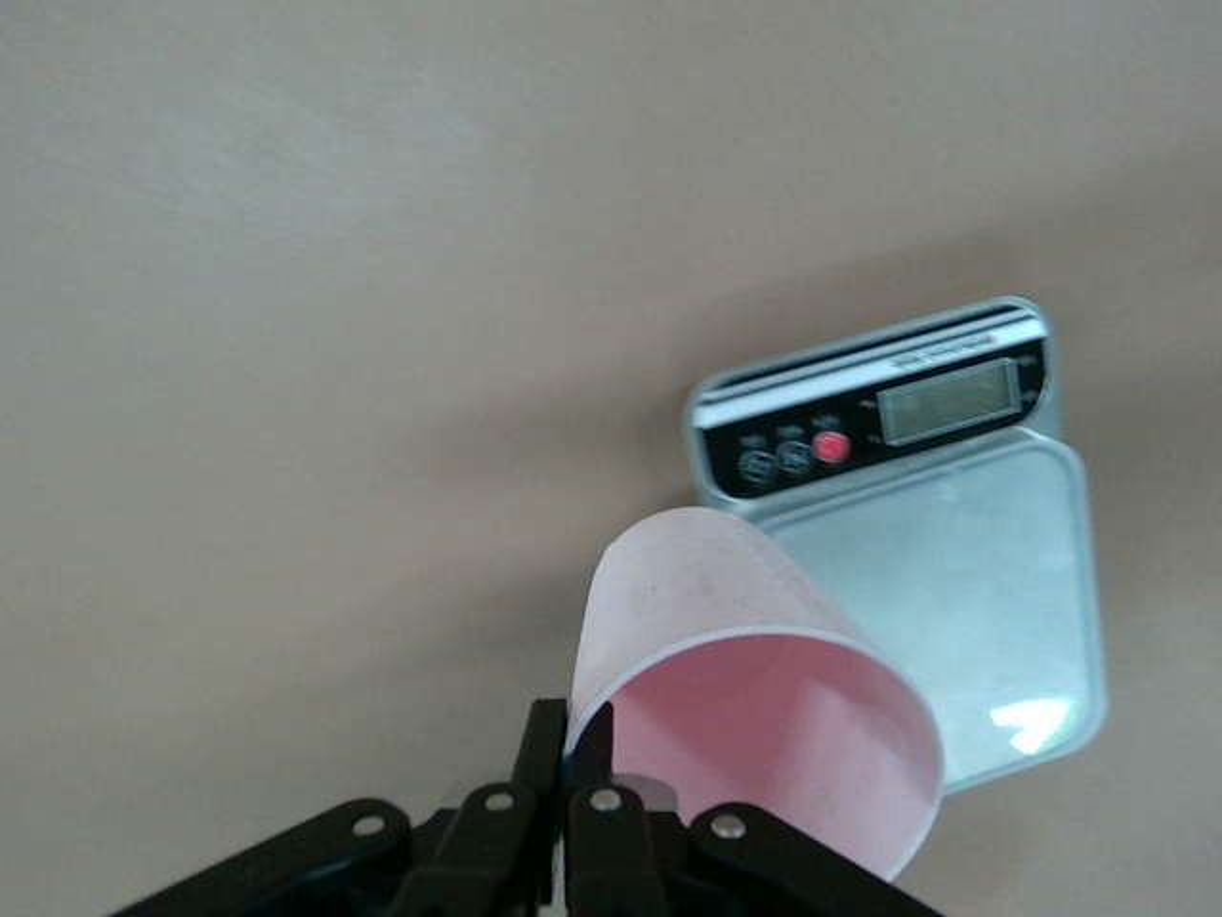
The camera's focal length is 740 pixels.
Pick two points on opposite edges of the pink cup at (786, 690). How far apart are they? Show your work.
Real span ≈ 7.6 cm
Endpoints: (583, 630), (941, 736)
Span in pixels = sqrt((941 - 583)^2 + (736 - 630)^2) = 373 px
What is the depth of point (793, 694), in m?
0.193
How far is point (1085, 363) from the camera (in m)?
0.312
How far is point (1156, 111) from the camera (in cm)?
28.8
